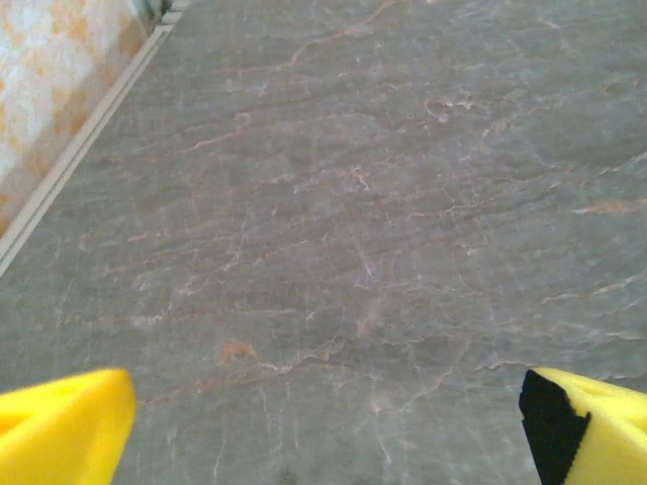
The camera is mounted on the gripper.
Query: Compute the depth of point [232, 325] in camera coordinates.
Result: 224 millimetres
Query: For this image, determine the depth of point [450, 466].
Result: 175 millimetres
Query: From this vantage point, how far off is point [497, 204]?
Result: 251 millimetres
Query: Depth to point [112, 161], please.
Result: 316 millimetres
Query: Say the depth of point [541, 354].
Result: 197 millimetres
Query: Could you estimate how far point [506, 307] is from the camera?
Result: 213 millimetres
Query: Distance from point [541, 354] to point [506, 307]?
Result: 28 millimetres
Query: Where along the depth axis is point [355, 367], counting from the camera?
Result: 204 millimetres
